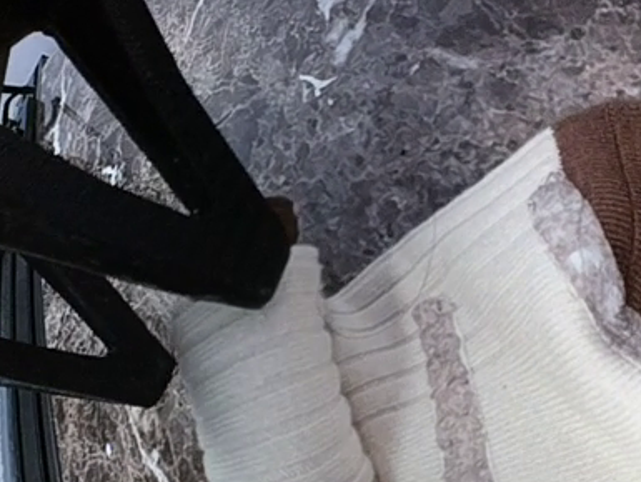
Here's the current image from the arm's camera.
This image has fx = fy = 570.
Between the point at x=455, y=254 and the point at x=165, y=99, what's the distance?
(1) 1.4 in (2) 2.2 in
2

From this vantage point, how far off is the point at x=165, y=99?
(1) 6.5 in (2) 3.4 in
2

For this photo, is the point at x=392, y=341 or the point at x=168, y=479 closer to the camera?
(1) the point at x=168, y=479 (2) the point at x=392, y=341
2

